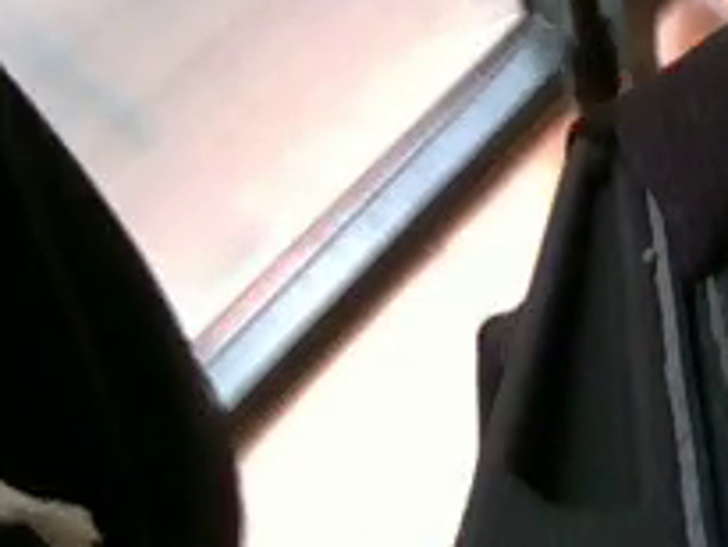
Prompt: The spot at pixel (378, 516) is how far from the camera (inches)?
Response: The spot at pixel (378, 516) sits about 52.8 in away.

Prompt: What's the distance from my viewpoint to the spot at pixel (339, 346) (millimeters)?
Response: I'd estimate 1463 mm.

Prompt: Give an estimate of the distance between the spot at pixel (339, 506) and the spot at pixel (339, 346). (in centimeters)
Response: Close to 20.4 cm.

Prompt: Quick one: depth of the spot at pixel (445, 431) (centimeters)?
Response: The camera is 136.8 cm from the spot at pixel (445, 431).

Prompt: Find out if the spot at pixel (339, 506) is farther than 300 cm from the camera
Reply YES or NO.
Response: NO

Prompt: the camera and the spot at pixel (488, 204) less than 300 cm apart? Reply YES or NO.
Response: YES

